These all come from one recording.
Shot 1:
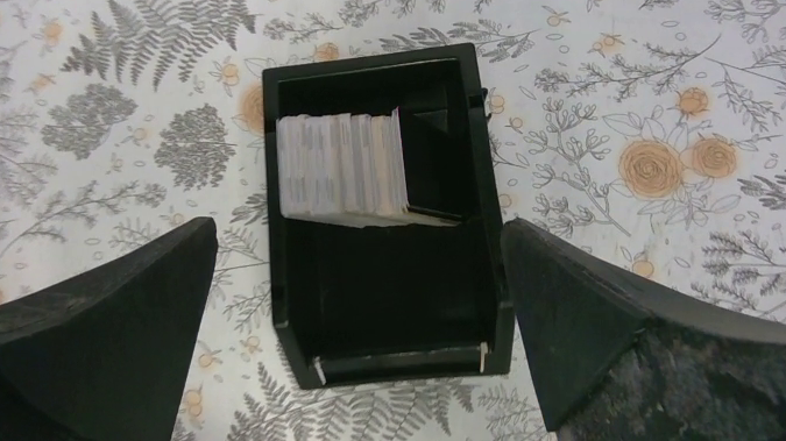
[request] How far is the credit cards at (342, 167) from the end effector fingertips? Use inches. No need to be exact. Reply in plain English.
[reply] Roughly 5 in.
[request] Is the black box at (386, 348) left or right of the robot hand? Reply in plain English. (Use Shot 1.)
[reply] Easy: right.
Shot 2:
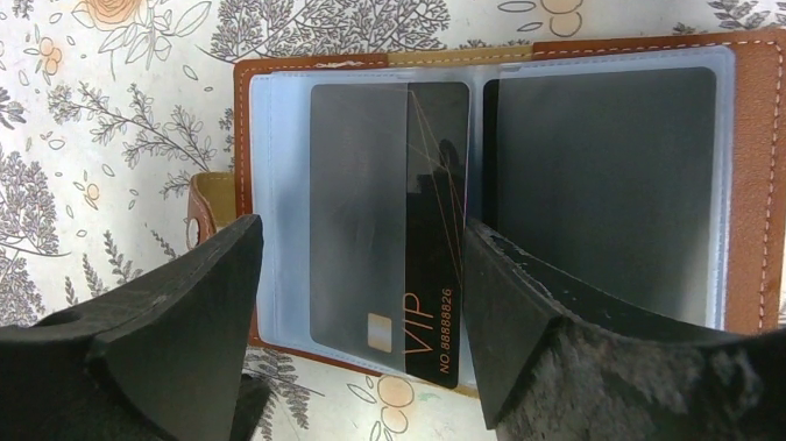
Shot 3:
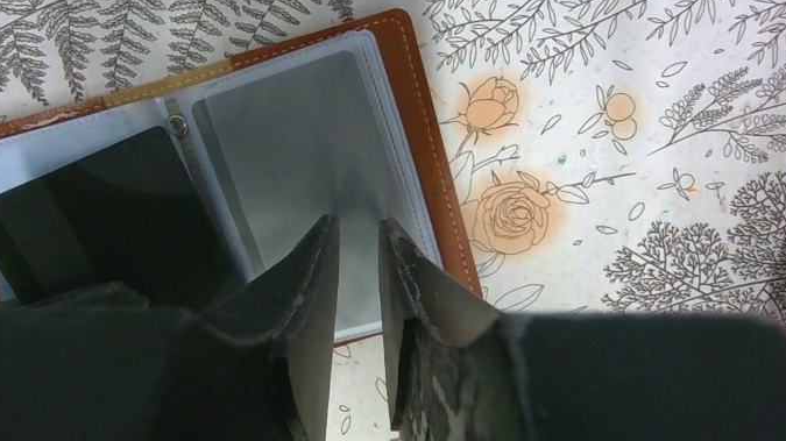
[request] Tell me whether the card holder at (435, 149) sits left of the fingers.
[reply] no
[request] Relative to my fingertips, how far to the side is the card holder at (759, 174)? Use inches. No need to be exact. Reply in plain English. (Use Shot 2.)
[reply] Should be 3 in right.
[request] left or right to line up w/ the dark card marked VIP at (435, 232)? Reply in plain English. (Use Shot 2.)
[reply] Right, as far as I can tell.
